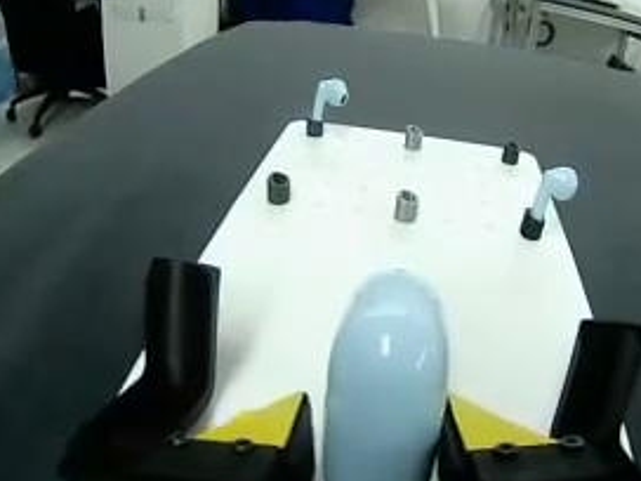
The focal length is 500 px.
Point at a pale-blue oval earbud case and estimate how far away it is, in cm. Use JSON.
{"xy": [385, 397], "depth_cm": 8.7}
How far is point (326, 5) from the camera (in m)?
2.581
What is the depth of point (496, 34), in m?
2.738
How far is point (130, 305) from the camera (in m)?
0.173
